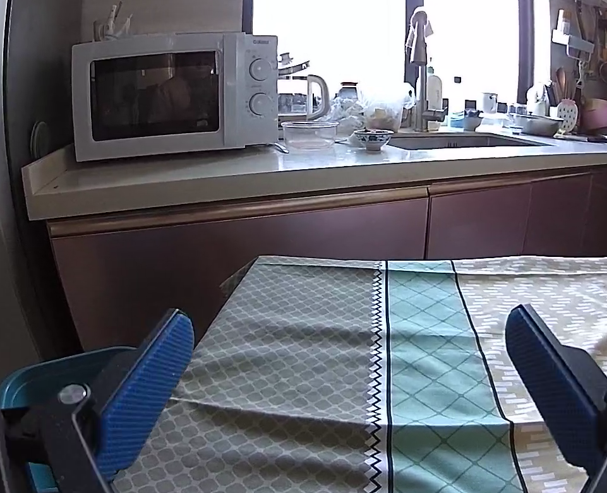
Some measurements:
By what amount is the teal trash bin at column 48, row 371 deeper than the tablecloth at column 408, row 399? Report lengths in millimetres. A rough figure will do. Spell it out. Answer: Eighty-five millimetres
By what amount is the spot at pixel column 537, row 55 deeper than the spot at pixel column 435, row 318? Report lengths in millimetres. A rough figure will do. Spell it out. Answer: One thousand one hundred forty-seven millimetres
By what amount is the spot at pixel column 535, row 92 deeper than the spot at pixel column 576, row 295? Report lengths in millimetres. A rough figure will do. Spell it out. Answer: One thousand one hundred fifty-seven millimetres
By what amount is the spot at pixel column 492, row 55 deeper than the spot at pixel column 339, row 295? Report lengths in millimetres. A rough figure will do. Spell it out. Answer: One thousand eighty-seven millimetres
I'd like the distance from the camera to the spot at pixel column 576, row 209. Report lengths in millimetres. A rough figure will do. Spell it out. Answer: Nine hundred eighty-three millimetres
